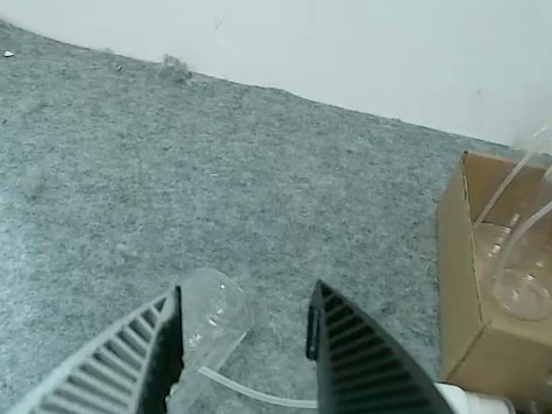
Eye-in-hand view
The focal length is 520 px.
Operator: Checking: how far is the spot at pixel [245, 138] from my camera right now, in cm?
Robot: 41.8 cm
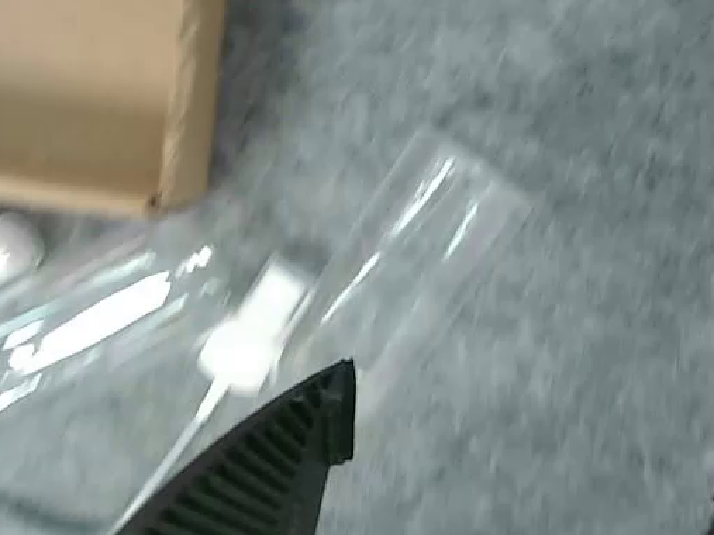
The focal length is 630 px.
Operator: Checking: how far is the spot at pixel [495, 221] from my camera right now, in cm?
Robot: 21.9 cm
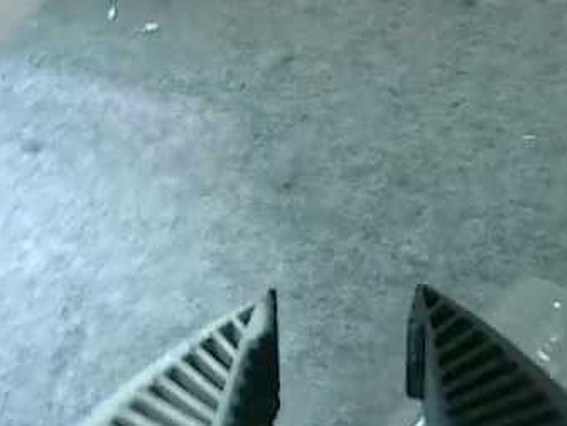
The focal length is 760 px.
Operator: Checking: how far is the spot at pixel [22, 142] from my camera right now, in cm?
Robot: 43.8 cm
